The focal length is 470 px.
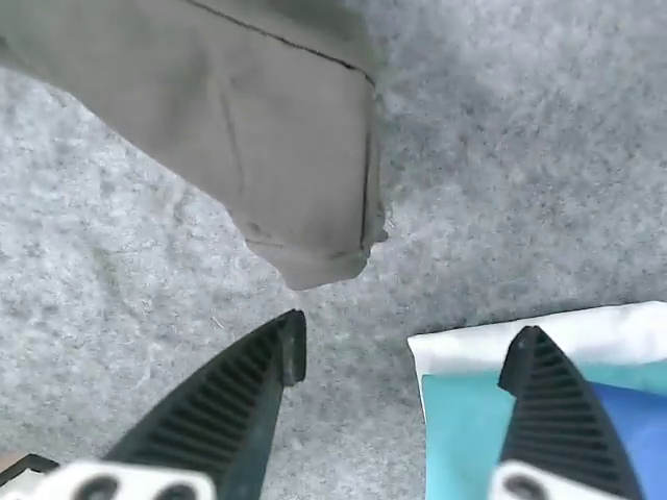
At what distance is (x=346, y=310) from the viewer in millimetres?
216

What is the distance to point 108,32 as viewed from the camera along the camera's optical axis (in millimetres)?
165

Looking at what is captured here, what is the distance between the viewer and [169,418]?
0.088m

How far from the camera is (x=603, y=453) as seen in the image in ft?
0.264

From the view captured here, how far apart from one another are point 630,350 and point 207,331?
188mm

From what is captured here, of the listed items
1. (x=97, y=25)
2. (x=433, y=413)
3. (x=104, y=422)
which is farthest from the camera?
(x=104, y=422)

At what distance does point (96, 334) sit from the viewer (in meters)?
0.223

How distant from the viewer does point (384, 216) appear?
0.198 m

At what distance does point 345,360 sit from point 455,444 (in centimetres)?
6.0

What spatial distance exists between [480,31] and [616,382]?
15.4cm

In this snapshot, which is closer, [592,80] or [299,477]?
[592,80]

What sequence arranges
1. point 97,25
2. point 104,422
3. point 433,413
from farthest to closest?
1. point 104,422
2. point 433,413
3. point 97,25

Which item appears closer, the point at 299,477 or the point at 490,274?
the point at 490,274

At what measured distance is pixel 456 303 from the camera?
21.4 cm

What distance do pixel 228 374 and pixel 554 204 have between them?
0.154 m

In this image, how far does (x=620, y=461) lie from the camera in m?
0.079

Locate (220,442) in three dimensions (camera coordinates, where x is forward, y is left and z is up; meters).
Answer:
(0.086, 0.020, -0.036)

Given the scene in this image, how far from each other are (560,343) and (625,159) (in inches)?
3.17

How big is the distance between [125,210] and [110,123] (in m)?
0.037

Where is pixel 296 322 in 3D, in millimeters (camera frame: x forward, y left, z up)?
(128, 9, -21)

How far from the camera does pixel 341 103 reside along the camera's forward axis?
0.539 feet

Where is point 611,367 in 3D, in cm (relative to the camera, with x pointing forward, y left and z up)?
(20.7, -12.3, -5.3)
